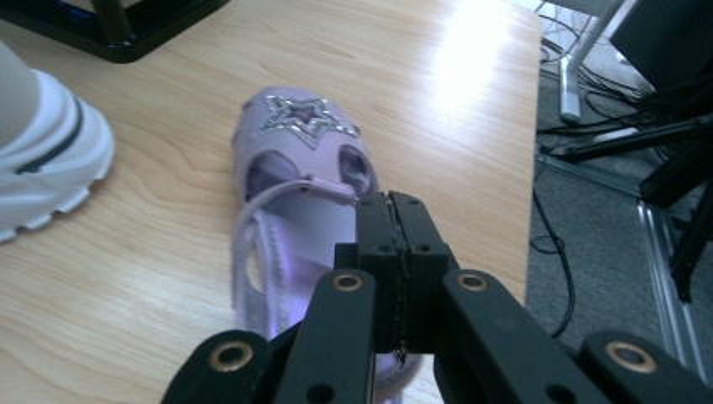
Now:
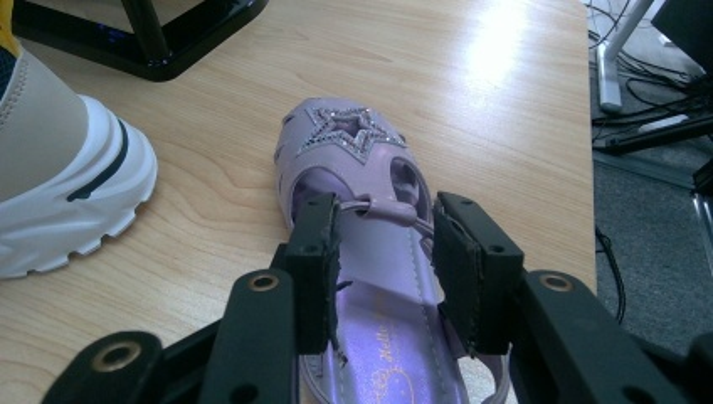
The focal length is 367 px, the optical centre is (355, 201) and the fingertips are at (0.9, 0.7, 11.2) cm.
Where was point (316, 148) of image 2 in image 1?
[270, 133]
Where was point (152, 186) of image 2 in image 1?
[107, 164]
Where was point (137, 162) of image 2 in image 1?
[92, 140]
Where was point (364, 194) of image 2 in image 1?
[308, 174]
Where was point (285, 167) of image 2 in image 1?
[240, 150]
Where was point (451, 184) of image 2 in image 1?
[402, 175]
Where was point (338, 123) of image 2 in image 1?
[294, 111]
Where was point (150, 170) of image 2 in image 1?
[106, 149]
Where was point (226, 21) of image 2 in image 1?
[192, 7]
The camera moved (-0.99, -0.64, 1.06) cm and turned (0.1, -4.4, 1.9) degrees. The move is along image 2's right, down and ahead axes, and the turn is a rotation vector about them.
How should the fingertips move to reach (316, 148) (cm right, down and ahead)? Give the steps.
Match in image 1: (270, 133)
Lens distortion: small
Without the rotation = (270, 133) rotated by (-0.1, 4.4, -1.9) degrees = (297, 137)
Disparity in x = 297 - 316 = -19 px
Pixels from centre = 297 - 355 = -58 px
Depth = (focal length * move right - pixels from centre * move ahead) / disparity = (367 * (-0.99) - (-58) * 1.06) / (-19) = (-363.33 - (-61.48)) / (-19) = -301.85 / (-19) = 15.9 cm
Right of the camera = (x - centre x) * depth / focal length = (316 - 355) * 15.9 / 367 = -1.7 cm
Down from the camera = (y - centre y) * depth / focal length = (148 - 201) * 15.9 / 367 = -2.3 cm
Offset = (right, down, depth) - fingertips = (-1.7, -2.3, 15.9) - (0.9, 0.7, 11.2) = (-2.6, -3.0, 4.7) cm
Between the fingers? no
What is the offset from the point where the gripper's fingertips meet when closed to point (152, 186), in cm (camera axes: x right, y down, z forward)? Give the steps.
Match in image 1: (107, 164)
Lens distortion: small
Without the rotation = (107, 164) rotated by (-0.1, 4.4, -1.9) degrees = (145, 174)
Disparity in y = 174 - 186 = -12 px
Pixels from centre = 174 - 201 = -27 px
Depth = (focal length * move down - pixels from centre * move ahead) / disparity = (367 * (-0.64) - (-27) * 1.06) / (-12) = (-234.88 - (-28.62)) / (-12) = -206.26 / (-12) = 17.2 cm
Right of the camera = (x - centre x) * depth / focal length = (152 - 355) * 17.2 / 367 = -9.5 cm
Down from the camera = (y - centre y) * depth / focal length = (186 - 201) * 17.2 / 367 = -0.7 cm
Offset = (right, down, depth) - fingertips = (-9.5, -0.7, 17.2) - (0.9, 0.7, 11.2) = (-10.4, -1.4, 6.0) cm
Between the fingers? no
